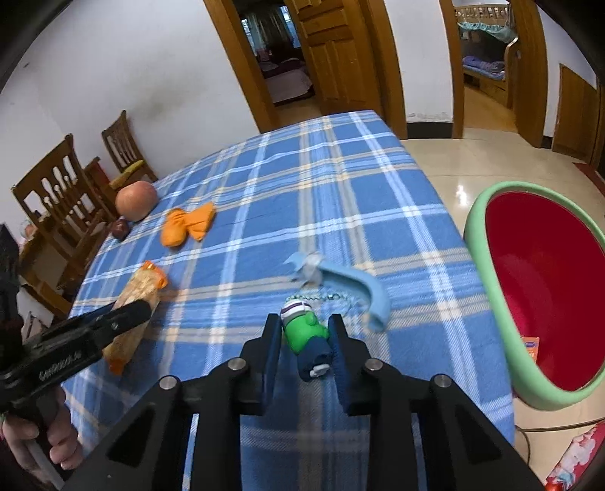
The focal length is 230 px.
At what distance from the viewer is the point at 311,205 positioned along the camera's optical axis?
205mm

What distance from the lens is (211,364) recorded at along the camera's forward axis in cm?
13.7

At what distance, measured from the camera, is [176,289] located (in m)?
0.191

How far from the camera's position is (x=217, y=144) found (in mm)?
1482

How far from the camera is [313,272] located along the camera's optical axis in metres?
0.144

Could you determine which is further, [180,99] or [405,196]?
[180,99]

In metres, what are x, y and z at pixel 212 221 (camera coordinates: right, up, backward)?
(-0.100, 0.046, -0.240)

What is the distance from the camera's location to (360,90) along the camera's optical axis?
136.4 centimetres

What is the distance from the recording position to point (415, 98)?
1060mm

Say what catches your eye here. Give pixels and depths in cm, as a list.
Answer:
- light blue strip (356,287): 14.0 cm

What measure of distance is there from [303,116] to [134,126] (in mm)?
1663

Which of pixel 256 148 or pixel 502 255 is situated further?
pixel 256 148

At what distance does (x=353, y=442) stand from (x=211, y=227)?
227mm

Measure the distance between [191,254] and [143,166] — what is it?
1851mm

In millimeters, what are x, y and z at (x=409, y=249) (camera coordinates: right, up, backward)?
(73, 9, -148)

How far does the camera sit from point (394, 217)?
0.168m

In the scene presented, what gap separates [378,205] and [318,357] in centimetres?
13.5
